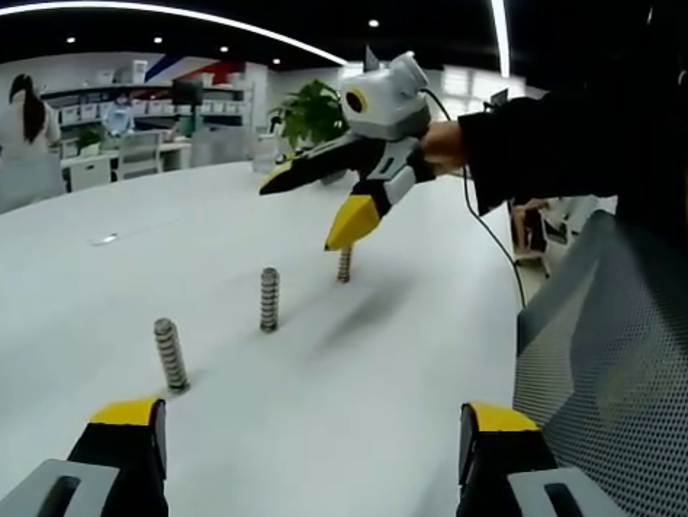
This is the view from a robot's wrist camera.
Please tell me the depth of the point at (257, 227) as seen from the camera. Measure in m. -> 0.518 metres.
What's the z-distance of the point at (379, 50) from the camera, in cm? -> 478.9 centimetres.
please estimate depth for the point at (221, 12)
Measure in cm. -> 313.2 centimetres.
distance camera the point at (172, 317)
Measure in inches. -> 10.1 inches.
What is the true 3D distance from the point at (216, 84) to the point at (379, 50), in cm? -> 324.4 centimetres.
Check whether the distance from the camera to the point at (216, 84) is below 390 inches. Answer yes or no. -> Yes.
